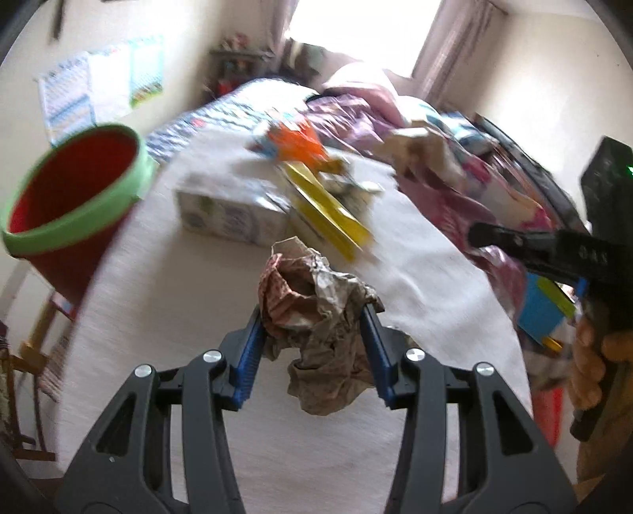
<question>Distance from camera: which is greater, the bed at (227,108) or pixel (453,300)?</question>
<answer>the bed at (227,108)</answer>
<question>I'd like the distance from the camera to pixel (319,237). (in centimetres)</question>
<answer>~23.5cm</answer>
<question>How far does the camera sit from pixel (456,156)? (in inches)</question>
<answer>~27.3in</answer>
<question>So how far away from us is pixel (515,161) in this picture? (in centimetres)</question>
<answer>~121.6cm</answer>
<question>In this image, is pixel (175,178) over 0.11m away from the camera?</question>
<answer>yep</answer>
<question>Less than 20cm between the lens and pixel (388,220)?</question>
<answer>nope</answer>
